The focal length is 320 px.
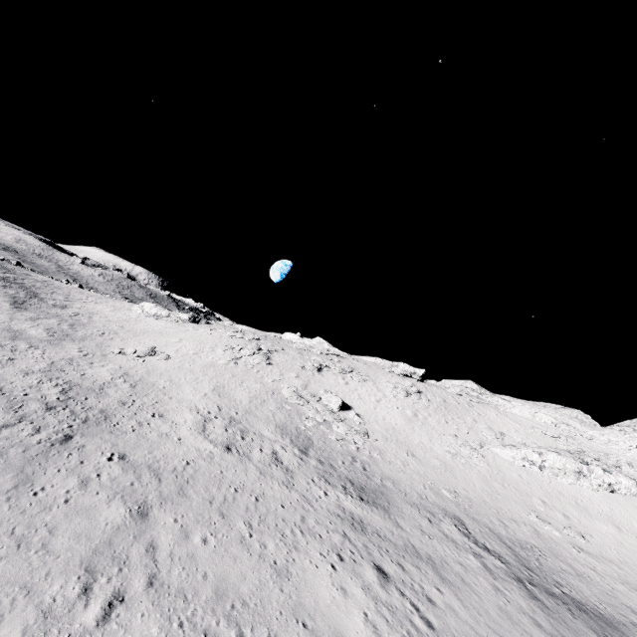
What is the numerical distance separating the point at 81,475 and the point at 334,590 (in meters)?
11.4

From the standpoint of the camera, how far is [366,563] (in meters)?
13.8

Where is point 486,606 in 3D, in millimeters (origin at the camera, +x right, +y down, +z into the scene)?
(7162, 12305, 13602)

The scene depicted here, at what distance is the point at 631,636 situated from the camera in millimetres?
15086

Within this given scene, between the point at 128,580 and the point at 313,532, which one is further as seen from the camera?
the point at 313,532

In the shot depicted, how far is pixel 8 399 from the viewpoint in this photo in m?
17.7

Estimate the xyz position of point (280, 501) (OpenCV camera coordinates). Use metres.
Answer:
(-1.99, 9.50, 16.56)

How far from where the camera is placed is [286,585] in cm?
1141

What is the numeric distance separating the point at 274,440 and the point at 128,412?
33.7ft

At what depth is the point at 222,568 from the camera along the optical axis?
445 inches

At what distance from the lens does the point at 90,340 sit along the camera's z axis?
3462 centimetres

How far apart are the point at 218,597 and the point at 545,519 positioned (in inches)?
1062

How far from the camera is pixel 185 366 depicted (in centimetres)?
3453

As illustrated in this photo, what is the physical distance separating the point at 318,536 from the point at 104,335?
35.1 metres

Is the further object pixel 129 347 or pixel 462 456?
pixel 129 347

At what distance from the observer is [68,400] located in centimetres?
2005

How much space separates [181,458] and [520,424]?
137 feet

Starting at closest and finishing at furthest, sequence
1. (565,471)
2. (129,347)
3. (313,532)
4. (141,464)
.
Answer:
(313,532) < (141,464) < (565,471) < (129,347)

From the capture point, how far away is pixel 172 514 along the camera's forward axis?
43.2ft

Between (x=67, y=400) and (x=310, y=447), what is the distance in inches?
661

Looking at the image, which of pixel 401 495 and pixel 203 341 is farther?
pixel 203 341

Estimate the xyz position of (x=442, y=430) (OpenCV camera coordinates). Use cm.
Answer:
(1387, 1254, 3566)

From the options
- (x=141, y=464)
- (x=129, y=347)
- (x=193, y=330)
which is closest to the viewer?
(x=141, y=464)
